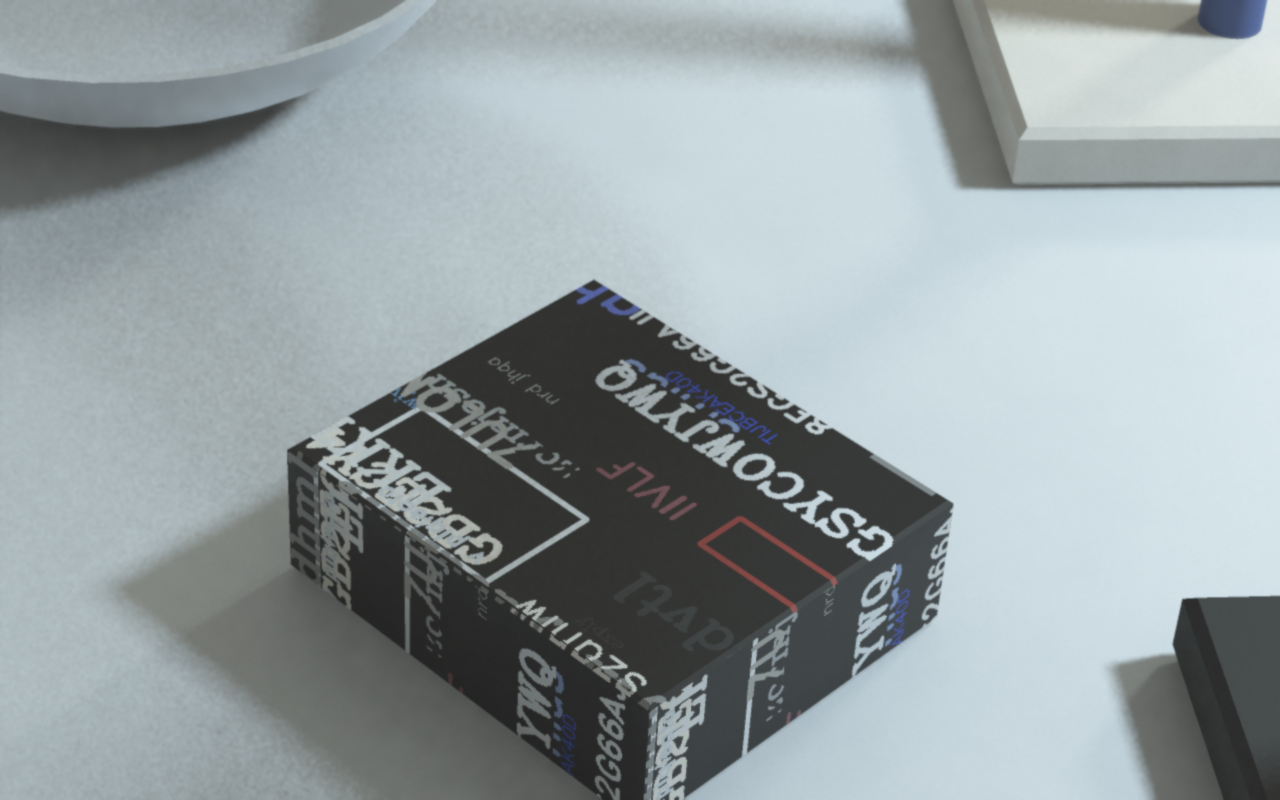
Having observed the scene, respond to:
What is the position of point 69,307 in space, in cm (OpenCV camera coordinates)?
(-11.5, -1.9, 59.7)

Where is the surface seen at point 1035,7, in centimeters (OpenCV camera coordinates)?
(9.0, -9.0, 67.8)

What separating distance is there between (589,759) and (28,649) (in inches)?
4.05

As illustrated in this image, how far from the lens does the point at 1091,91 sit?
0.651 meters

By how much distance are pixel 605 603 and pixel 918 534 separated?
2.32 inches

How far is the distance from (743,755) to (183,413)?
138 millimetres

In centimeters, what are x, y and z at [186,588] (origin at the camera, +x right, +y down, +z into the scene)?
(-8.1, 3.4, 53.3)

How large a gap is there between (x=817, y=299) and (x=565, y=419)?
0.098 m

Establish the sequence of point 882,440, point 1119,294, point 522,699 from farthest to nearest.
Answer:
point 1119,294
point 882,440
point 522,699

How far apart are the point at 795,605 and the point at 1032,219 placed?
17.1cm

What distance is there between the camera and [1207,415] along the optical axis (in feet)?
1.925

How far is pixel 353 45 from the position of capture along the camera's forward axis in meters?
0.619

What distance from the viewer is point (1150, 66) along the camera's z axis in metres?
0.661

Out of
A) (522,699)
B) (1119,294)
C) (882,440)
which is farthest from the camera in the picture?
(1119,294)

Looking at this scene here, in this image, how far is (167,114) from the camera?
615 mm

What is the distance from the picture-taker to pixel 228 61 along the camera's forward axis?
0.664 meters

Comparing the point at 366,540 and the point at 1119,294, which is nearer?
the point at 366,540

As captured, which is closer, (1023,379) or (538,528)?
(538,528)

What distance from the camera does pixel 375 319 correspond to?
0.599 meters

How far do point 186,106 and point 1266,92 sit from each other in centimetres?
23.6

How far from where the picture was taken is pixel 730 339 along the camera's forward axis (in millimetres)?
599

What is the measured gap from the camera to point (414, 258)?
0.616 metres
